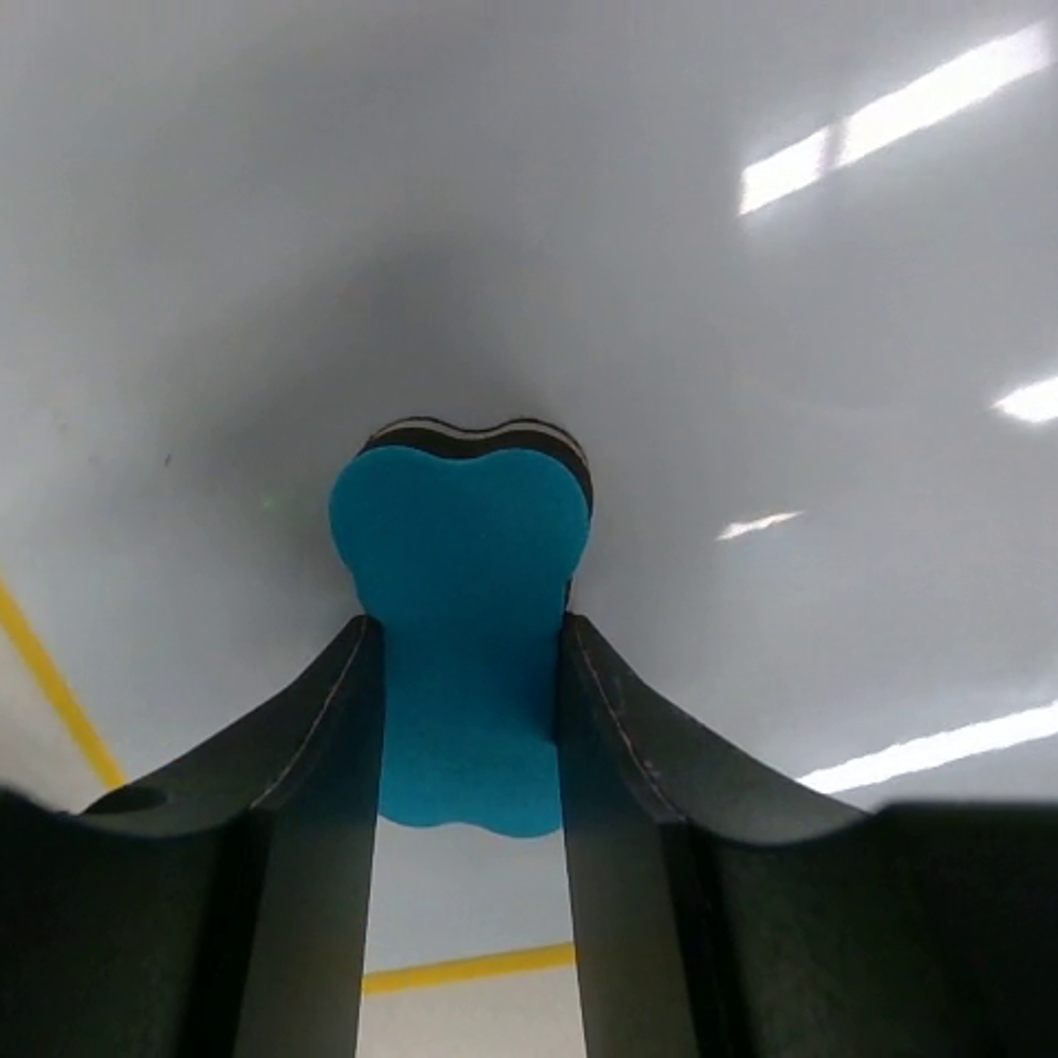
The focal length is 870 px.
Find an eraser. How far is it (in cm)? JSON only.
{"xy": [459, 598], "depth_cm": 14.2}
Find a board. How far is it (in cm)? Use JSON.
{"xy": [653, 265], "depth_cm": 13.8}
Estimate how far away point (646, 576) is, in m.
0.16
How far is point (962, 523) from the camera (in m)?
0.15
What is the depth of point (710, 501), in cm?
15.0
